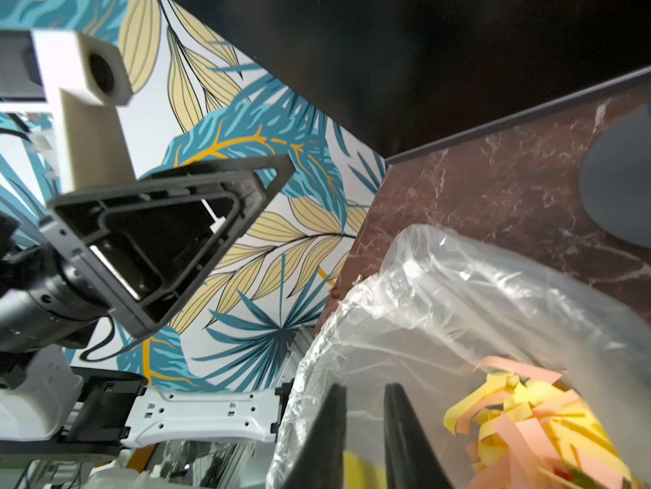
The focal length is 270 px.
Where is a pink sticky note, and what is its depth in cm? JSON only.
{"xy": [547, 375], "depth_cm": 24.9}
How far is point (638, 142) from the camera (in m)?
0.333
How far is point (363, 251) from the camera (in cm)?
70.6
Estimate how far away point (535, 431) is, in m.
0.257
